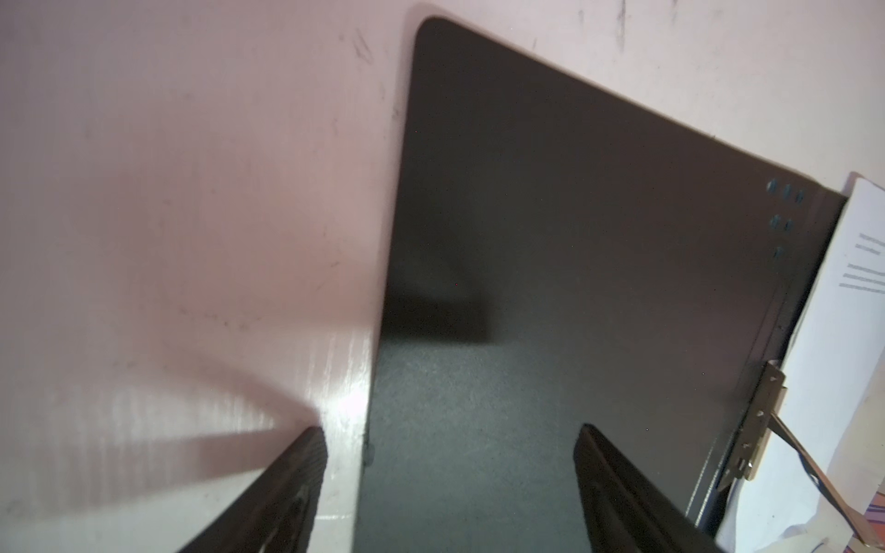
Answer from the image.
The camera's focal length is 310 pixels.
(1) Should the gripper go up or down in the onboard camera view so it's aimed squarely at the black cover at column 606, row 254?
[1] down
[2] up
Solution: [2] up
(2) which way to nudge the arm for the black cover at column 606, row 254, left or right
[1] left
[2] right
Solution: [2] right
(3) depth from camera for the black cover at column 606, row 254
[1] 214 mm
[2] 123 mm
[3] 41 mm
[4] 71 mm
Solution: [2] 123 mm
